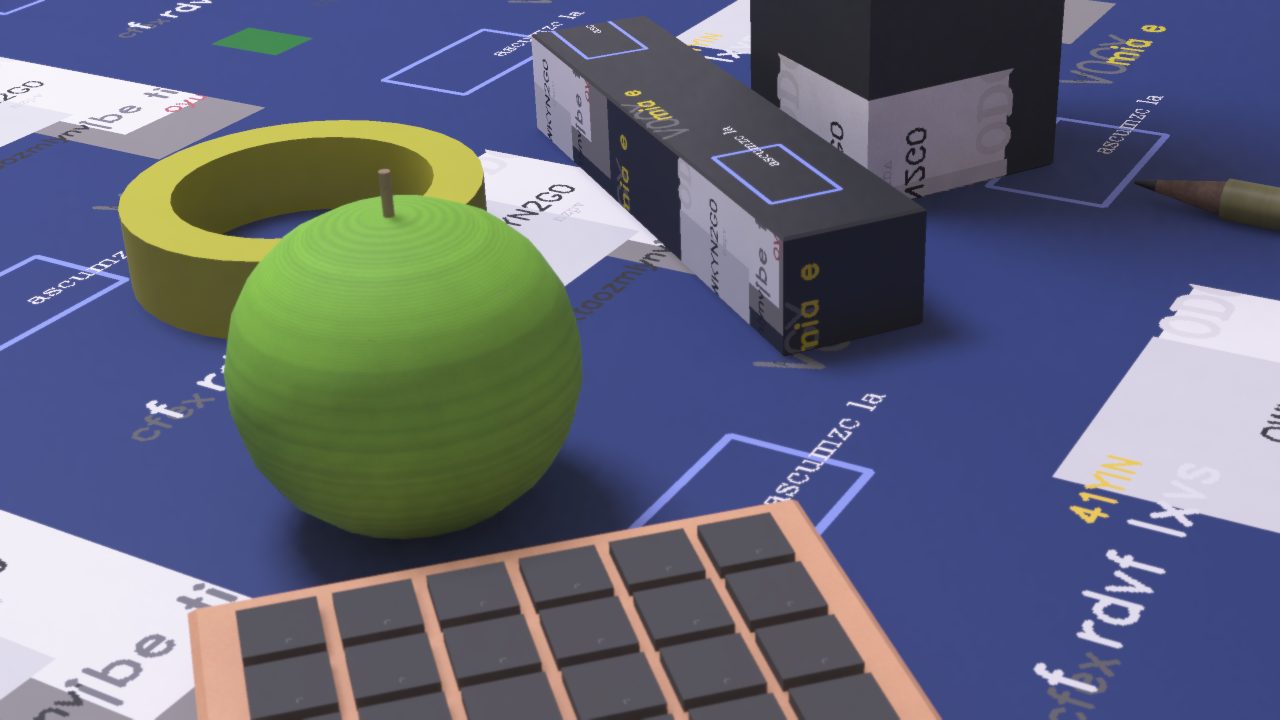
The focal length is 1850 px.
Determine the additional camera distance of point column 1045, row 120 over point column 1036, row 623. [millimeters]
It's 204mm farther away.
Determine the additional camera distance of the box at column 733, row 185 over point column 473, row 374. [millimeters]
It's 123mm farther away.
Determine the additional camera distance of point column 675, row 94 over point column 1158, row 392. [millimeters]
It's 103mm farther away.
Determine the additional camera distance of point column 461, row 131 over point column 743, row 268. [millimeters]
It's 144mm farther away.
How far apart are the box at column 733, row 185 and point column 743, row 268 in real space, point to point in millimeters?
About 23mm apart.
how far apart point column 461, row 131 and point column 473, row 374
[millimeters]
Roughly 277mm in a straight line.
